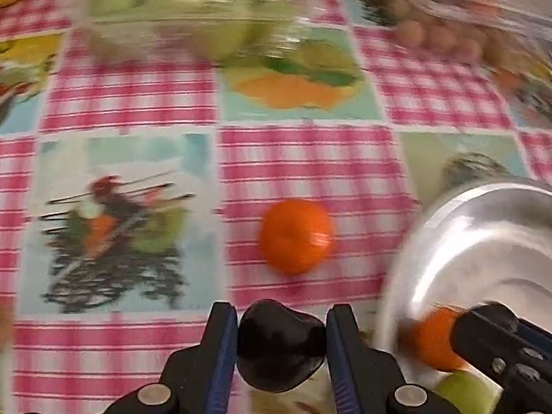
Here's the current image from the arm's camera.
How wide must the gripper open to fit around the tangerine seen at (297, 232)? Measure in centimetres. Roughly is fine.
Answer: approx. 4 cm
Compute the depth of the tangerine seen at (297, 232) in camera coordinates. Measure in centimetres. Roughly is fine.
Answer: approx. 21 cm
